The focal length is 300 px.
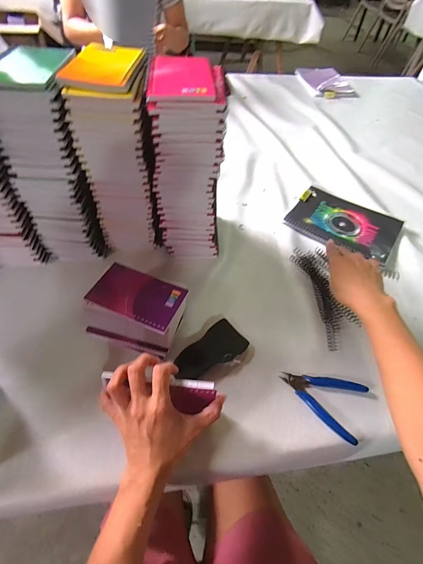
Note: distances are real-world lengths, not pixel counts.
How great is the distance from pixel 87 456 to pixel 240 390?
8.36 inches

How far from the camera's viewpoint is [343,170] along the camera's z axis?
30.44 inches

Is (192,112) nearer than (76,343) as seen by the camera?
Yes

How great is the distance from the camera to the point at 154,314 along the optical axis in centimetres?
42.8

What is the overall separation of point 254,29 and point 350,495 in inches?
94.43

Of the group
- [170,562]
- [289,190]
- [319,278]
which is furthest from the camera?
[289,190]

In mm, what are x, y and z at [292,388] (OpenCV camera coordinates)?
(116, 152, 433)

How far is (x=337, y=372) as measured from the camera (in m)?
0.452

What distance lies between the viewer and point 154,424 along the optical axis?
1.072 feet

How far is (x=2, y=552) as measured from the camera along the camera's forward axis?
2.964ft

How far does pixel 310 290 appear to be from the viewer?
21.16 inches

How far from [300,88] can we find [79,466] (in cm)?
122.0

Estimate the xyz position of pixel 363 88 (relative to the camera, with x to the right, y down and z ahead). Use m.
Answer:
(0.547, -0.698, 1.094)

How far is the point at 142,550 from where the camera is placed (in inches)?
11.88

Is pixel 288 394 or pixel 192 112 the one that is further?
pixel 288 394

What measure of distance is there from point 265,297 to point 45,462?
1.270 ft

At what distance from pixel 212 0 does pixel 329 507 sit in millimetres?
2522

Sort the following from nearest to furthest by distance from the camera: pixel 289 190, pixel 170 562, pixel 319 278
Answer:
pixel 170 562 → pixel 319 278 → pixel 289 190

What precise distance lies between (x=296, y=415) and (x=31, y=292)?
468 mm

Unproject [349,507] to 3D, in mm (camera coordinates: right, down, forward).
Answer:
(458, 753, 1012)

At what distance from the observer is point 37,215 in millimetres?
490

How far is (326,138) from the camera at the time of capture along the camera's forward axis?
2.804 feet

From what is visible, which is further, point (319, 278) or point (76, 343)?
point (319, 278)
